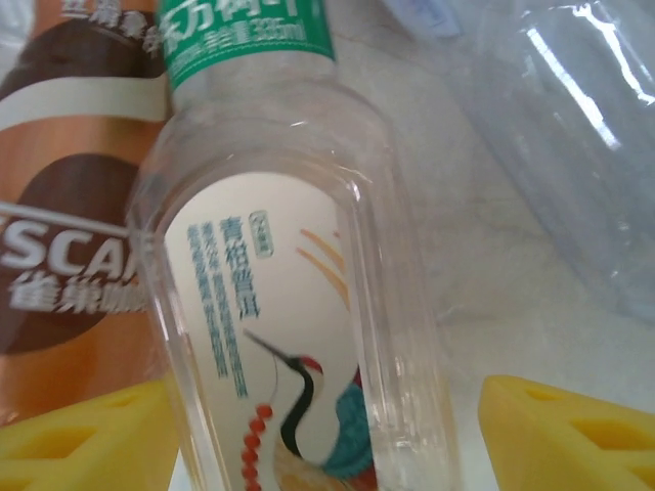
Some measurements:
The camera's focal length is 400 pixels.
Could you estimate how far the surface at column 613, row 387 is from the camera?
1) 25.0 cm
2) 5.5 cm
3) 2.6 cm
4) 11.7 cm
4
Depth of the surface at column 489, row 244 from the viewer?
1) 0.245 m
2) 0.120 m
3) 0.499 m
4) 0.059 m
2
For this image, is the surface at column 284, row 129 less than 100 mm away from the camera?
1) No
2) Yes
2
